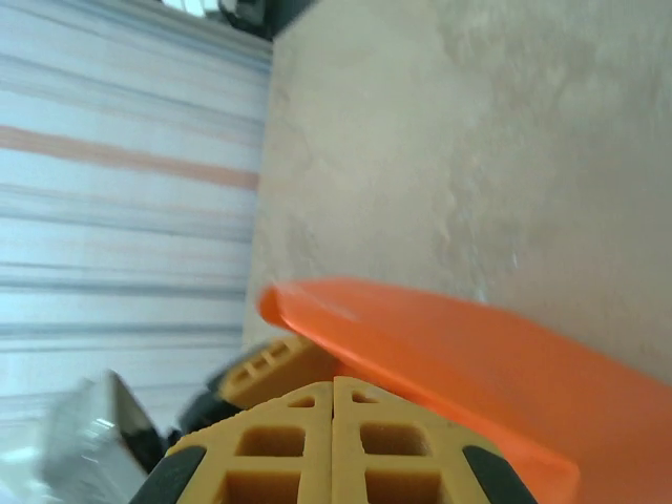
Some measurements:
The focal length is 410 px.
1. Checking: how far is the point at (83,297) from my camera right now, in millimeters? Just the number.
687
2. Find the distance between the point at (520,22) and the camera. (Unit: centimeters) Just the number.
31.8
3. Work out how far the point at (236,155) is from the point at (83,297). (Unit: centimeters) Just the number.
36.7
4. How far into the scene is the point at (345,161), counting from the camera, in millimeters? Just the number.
521
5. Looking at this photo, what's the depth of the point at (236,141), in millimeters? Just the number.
796
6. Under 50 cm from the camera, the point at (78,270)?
no
